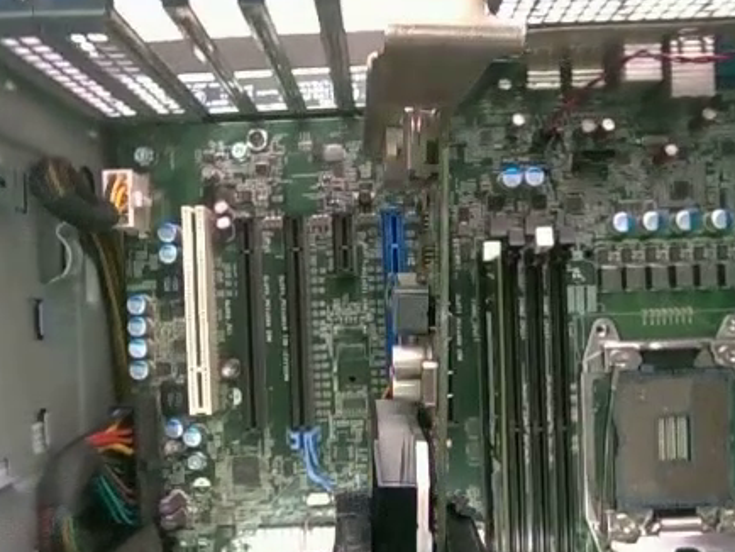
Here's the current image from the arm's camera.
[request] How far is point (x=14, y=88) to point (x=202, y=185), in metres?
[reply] Just about 0.085 m.
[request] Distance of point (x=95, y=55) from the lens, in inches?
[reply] Around 8.4 in.
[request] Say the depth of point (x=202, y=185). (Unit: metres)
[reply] 0.289 m from the camera.
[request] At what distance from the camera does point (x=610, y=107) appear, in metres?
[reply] Roughly 0.285 m.
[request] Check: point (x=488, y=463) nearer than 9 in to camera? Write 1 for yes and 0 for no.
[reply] 0
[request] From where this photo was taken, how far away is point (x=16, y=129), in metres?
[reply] 0.222 m, roughly.
